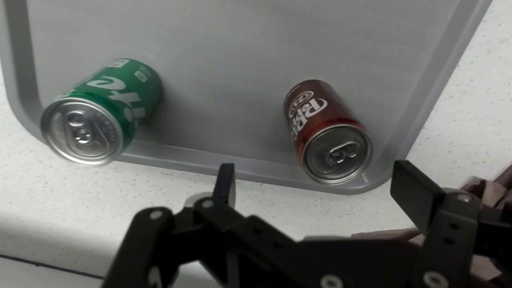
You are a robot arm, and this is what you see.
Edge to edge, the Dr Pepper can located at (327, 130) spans 5.0 cm.
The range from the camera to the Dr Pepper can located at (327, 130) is 21.2 cm.
